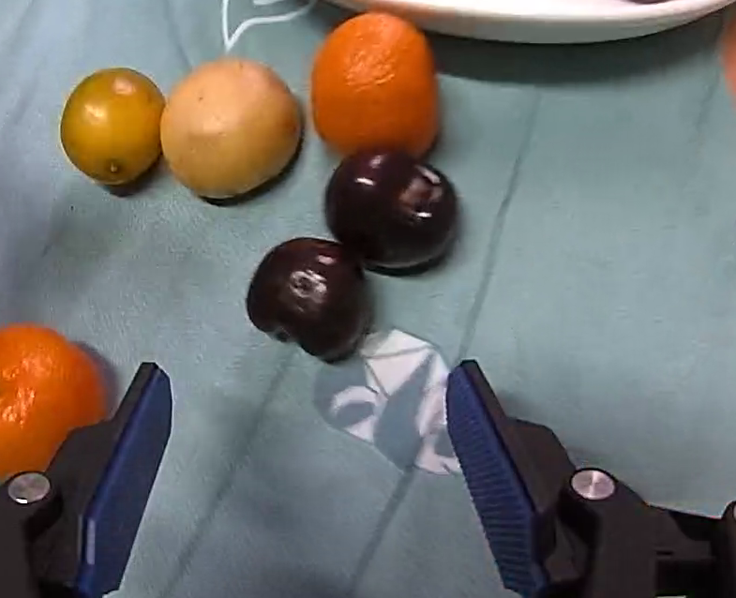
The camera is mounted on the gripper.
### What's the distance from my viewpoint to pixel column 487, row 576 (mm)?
128mm

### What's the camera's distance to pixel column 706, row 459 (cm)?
12.9cm

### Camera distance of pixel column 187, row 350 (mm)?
160mm

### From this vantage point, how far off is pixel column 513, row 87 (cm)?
17.7cm

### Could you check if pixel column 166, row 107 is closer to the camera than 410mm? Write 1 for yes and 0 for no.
1

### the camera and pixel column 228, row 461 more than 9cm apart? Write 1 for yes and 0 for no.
1

